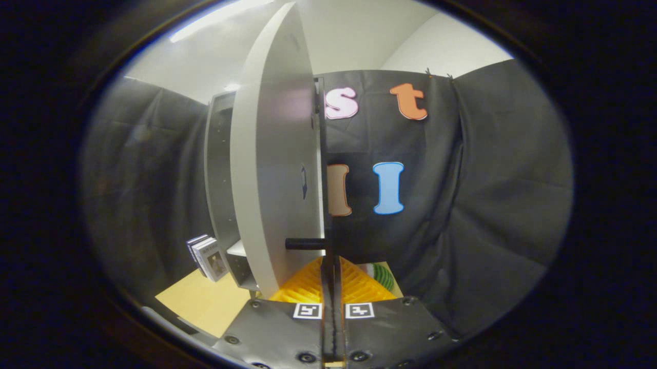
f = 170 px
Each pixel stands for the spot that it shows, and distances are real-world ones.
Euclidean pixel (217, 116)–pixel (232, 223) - 0.453 meters
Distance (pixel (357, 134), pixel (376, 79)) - 0.445 meters
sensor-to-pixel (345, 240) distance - 0.966 meters
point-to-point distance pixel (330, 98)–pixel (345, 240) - 0.963 meters
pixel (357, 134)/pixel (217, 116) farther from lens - pixel (357, 134)
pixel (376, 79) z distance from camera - 0.757 meters
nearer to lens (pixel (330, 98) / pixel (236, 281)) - pixel (236, 281)
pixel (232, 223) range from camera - 0.549 meters
